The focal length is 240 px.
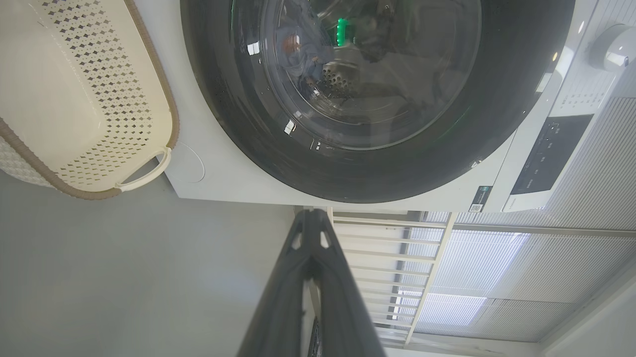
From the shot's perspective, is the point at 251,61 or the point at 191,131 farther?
the point at 191,131

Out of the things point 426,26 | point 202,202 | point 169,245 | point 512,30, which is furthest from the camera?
point 202,202

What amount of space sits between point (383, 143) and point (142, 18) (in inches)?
16.15

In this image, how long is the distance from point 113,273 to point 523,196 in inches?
29.38

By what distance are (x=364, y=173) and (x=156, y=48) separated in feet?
1.25

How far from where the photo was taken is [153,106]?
406mm

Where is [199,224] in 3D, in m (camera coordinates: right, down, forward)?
(-0.336, 0.144, 0.687)

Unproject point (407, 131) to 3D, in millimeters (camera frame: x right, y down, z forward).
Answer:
(142, -68, 389)

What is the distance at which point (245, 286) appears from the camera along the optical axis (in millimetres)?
953

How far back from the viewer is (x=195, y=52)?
1.070 feet

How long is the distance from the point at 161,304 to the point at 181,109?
445 mm

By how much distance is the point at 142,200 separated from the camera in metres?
0.50

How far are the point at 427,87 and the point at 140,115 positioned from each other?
472 millimetres

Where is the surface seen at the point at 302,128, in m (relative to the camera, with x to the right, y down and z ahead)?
(-0.027, -0.077, 0.416)

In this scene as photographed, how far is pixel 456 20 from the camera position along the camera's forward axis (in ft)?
1.02

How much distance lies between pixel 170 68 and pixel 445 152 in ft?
1.48

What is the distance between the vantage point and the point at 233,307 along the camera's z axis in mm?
868

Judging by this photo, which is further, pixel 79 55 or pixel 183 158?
pixel 183 158

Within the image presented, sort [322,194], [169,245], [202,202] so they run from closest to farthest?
[322,194], [169,245], [202,202]

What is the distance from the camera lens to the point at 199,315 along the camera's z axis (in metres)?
0.68

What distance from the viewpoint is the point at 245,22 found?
314 mm

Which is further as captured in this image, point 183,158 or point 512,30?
point 183,158

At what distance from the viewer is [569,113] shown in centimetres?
31.9
